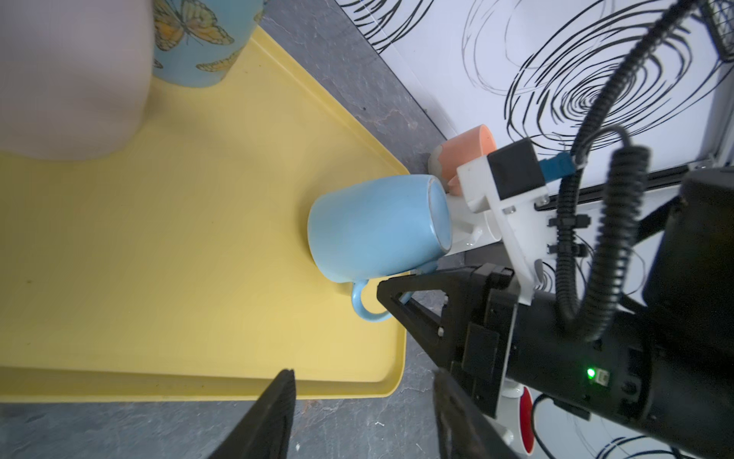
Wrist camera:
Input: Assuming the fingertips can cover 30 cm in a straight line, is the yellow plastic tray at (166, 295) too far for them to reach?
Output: no
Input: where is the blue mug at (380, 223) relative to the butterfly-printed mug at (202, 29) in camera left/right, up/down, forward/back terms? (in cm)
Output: 10.3 to the right, 10.1 down, 4.0 forward
